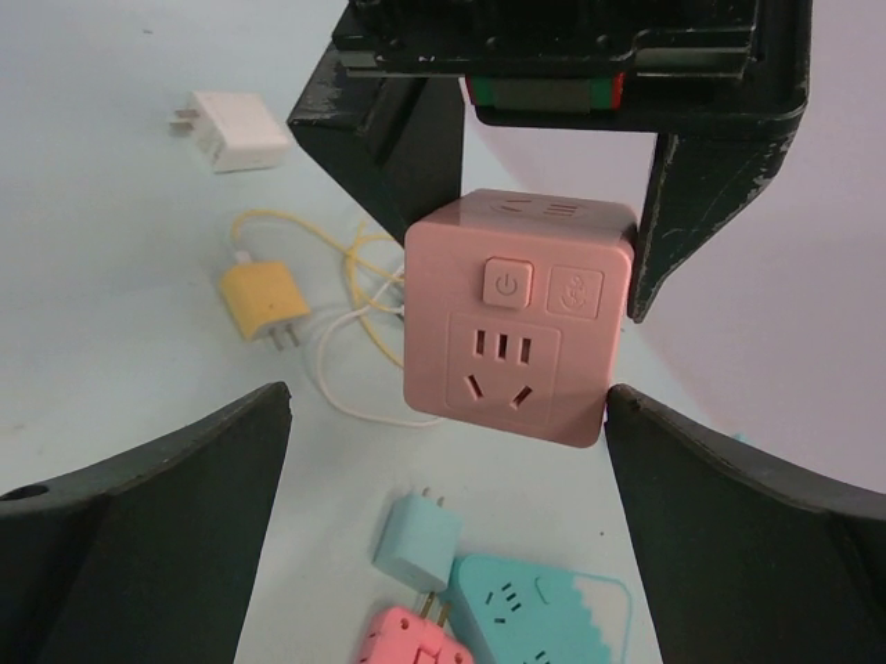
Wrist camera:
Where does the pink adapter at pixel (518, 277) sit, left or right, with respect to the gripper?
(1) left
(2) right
(2) right
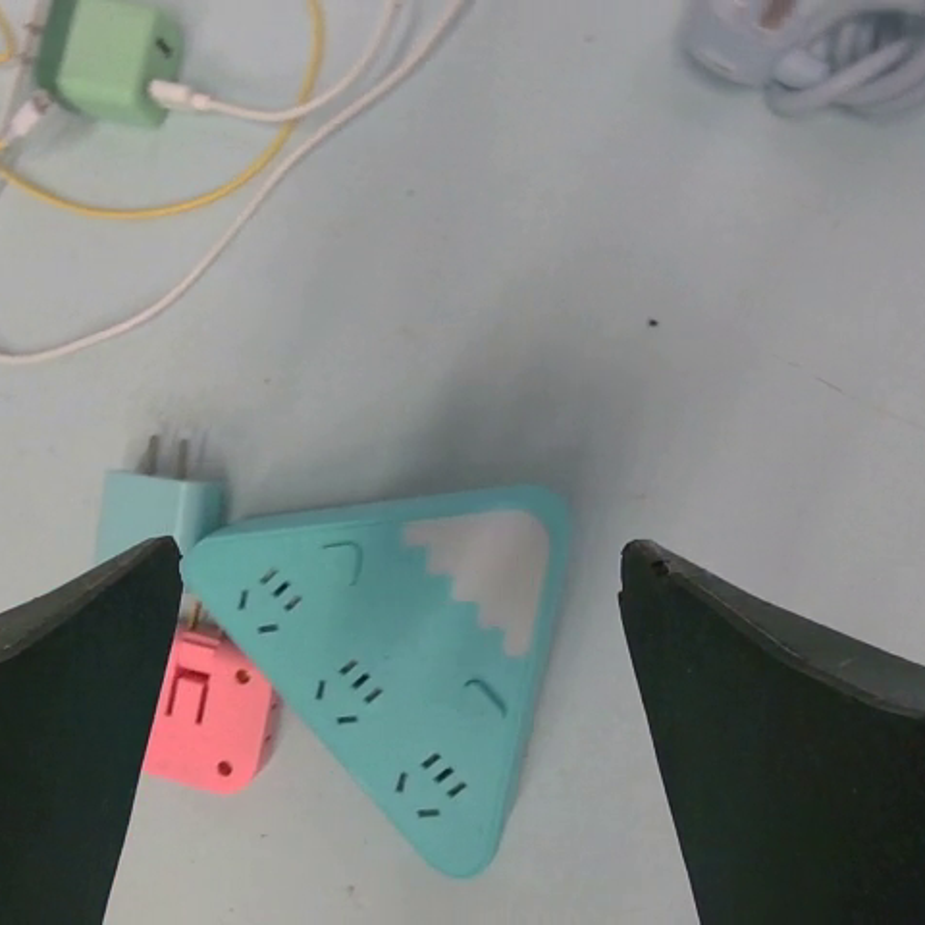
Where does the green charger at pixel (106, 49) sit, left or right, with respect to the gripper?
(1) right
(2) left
(2) left
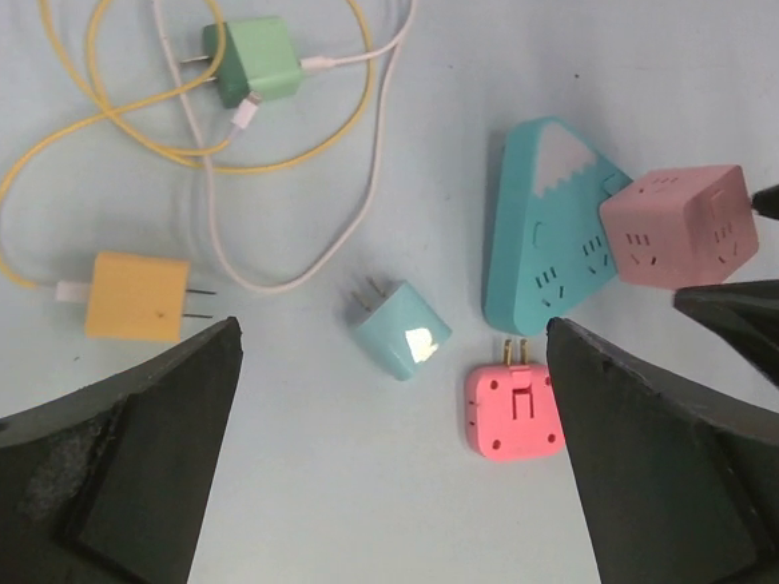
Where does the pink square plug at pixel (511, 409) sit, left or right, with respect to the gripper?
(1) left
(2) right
(2) right
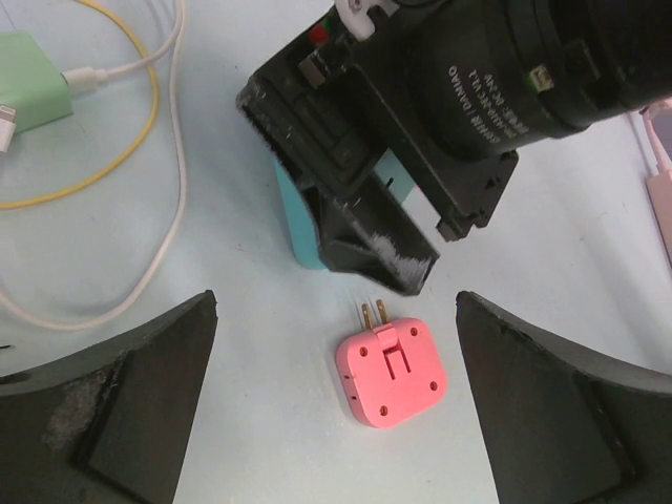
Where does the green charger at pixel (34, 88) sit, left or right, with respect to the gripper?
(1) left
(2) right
(1) left
